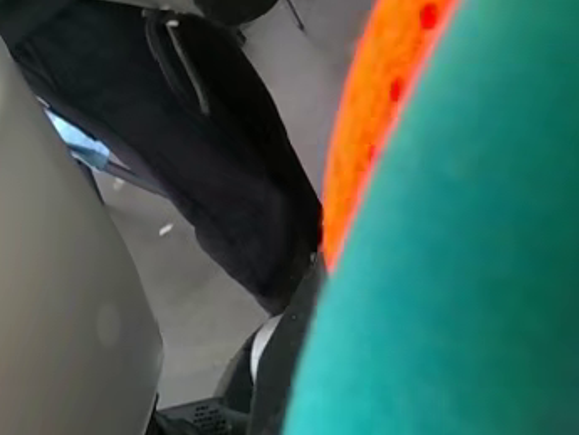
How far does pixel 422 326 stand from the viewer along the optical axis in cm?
7.3

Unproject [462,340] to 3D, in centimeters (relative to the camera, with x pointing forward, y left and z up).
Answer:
(7.1, -1.9, -1.3)

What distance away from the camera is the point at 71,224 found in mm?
236

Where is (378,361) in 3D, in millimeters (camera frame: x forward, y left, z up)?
(76, -10, -16)

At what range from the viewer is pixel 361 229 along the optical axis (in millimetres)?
76

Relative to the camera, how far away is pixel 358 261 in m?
0.077

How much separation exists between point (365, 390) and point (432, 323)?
0.040 ft

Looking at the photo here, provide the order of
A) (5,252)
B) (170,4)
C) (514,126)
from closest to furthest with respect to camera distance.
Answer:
1. (514,126)
2. (5,252)
3. (170,4)

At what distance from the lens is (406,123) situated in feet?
0.227

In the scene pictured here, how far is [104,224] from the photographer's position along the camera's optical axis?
0.256 metres

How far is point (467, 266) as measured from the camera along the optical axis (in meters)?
0.068

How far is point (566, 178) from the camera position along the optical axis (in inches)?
2.49

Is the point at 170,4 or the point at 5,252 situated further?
the point at 170,4

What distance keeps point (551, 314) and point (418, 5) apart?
4.0 centimetres

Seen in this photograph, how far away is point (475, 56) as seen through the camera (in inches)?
2.47

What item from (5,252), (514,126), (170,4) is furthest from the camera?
(170,4)

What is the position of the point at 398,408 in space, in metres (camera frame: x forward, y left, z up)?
(0.076, -0.012, -0.021)

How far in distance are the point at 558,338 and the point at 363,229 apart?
0.024 m

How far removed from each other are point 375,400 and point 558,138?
0.036 meters

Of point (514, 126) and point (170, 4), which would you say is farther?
point (170, 4)

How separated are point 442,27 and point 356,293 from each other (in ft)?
0.104
